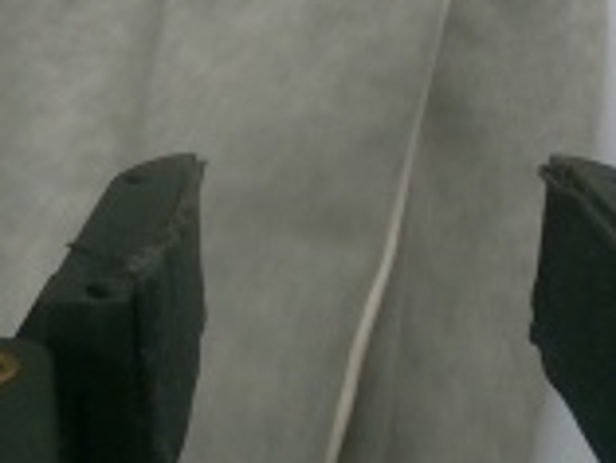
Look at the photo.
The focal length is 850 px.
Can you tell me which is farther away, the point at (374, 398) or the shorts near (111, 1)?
shorts near (111, 1)
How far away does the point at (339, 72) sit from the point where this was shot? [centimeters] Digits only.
19.1
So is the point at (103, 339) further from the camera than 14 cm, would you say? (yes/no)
No
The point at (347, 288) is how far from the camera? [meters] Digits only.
0.170
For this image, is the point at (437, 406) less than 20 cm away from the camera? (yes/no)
Yes
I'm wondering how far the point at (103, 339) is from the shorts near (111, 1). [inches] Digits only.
6.7
